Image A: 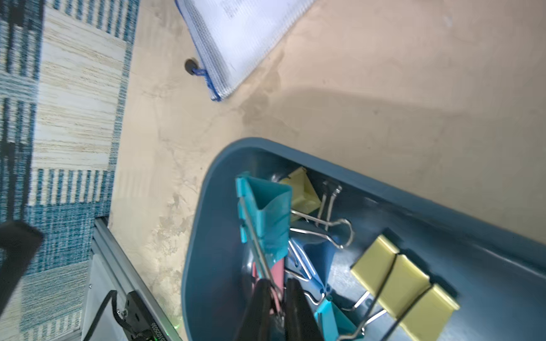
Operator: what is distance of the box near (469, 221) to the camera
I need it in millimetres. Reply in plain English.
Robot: Judging by eye, the box near (469, 221) is 69mm from the camera.
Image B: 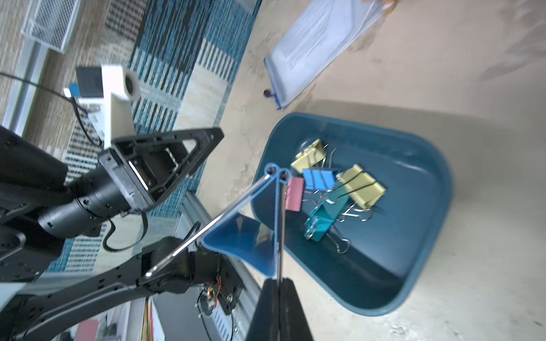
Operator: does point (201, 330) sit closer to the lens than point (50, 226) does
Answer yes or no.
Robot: no
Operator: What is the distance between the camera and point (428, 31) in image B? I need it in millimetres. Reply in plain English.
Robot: The distance from the camera to point (428, 31) in image B is 257mm.
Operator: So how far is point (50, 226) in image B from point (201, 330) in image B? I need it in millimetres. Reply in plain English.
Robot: From point (50, 226) in image B to point (201, 330) in image B it is 377mm.
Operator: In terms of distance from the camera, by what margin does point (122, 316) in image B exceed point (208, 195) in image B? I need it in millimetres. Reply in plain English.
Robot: The extra depth of point (122, 316) in image B over point (208, 195) in image B is 119mm.
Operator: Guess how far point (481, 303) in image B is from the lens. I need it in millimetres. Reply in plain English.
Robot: Relative to the camera, point (481, 303) in image B sits at a depth of 176mm.
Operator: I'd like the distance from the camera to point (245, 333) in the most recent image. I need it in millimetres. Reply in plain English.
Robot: The camera's distance to point (245, 333) in the most recent image comes out to 373mm.
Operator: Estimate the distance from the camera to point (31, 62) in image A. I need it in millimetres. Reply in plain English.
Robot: In camera coordinates, point (31, 62) in image A has a depth of 348mm.
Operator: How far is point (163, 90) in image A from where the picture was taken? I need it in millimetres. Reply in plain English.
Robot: The camera is separated from point (163, 90) in image A by 319mm.
